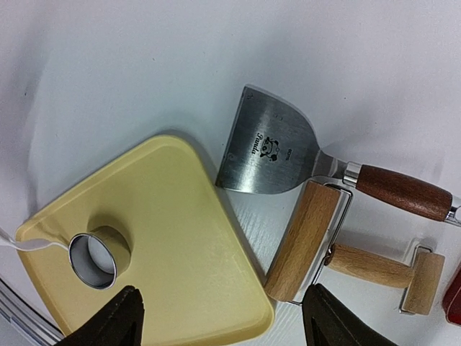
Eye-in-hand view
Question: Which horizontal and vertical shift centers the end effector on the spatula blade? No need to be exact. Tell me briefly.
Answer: 0.04 meters right and 0.01 meters up in the tool frame.

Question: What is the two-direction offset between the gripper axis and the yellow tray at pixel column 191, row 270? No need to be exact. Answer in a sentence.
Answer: Aligning the claw with the yellow tray at pixel column 191, row 270 in the tool frame takes 0.04 meters left and 0.10 meters down.

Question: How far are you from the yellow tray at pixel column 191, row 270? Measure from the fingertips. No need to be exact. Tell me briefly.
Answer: Looks like 0.15 meters.

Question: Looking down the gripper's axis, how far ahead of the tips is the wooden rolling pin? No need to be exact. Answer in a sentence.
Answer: That'd be 0.07 meters.

